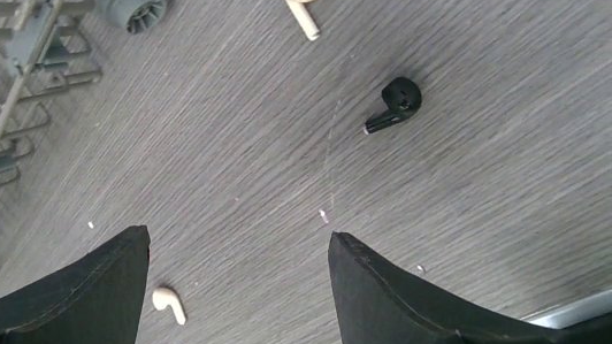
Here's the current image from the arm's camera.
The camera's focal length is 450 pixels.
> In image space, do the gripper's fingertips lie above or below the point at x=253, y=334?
above
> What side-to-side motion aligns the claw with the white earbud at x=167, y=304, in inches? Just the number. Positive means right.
-2.1
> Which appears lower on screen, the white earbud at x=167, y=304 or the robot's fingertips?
the white earbud at x=167, y=304
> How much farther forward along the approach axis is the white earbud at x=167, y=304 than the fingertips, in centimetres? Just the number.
6.2
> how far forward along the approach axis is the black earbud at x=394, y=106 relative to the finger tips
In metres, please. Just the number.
0.075
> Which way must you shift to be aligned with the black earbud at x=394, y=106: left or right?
right
